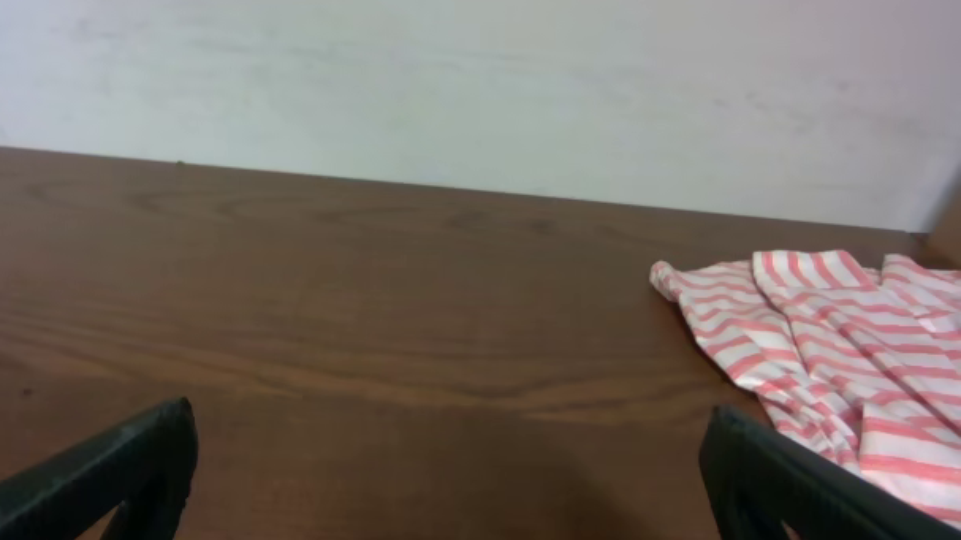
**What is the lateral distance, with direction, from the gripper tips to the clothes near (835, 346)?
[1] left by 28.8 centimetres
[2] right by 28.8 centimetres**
2

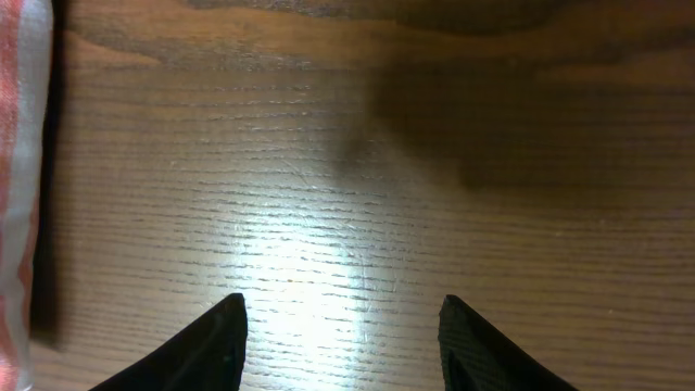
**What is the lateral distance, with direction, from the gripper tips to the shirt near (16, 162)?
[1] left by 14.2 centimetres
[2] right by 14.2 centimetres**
1

